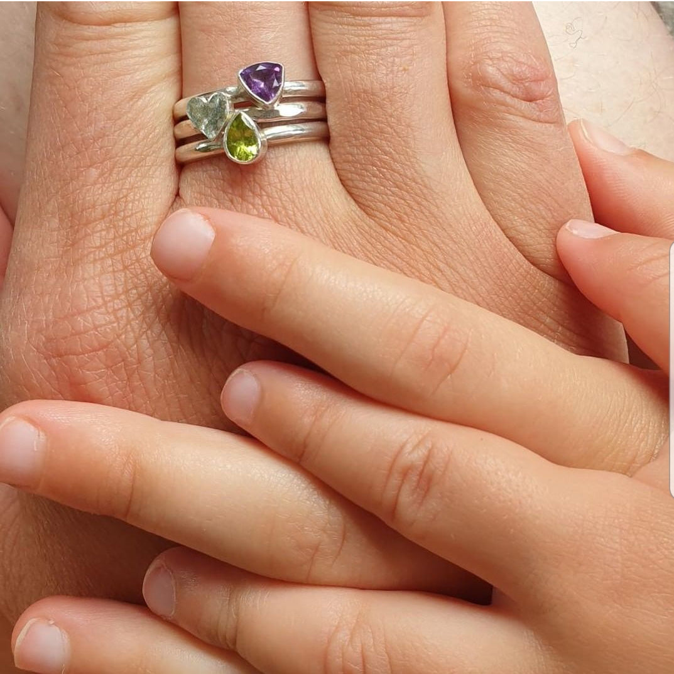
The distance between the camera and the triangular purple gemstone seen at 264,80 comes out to 6.3 in.
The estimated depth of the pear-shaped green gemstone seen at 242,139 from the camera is 6.4 in.
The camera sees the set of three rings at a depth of 6.4 in.
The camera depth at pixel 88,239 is 6.6 in.
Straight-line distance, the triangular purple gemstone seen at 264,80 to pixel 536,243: 1.7 in.
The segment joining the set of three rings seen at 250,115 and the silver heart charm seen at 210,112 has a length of 0.2 in.
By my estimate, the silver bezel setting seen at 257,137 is 6.4 in from the camera.
